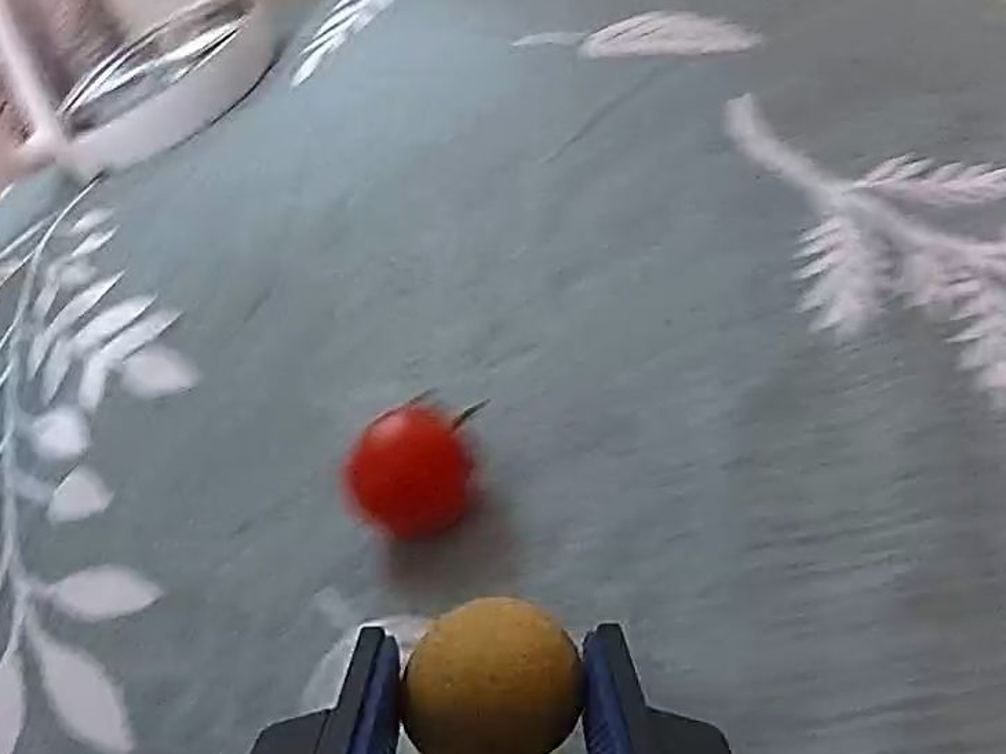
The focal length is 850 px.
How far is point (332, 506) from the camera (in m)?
0.200
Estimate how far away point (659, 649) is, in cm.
14.7
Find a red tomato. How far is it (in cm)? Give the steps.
Location: (409, 467)
Edge pixels: (383, 530), (442, 413)
Size in the image = sqrt((442 - 383)^2 + (530 - 413)^2) = 131 px
Actual size: about 2.7 cm
Distance from the camera = focal length * actual size / size in the image = 850 * 2.7 / 131 = 17.5 cm
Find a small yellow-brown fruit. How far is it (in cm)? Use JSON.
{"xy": [494, 680], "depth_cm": 11.2}
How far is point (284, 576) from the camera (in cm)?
19.0
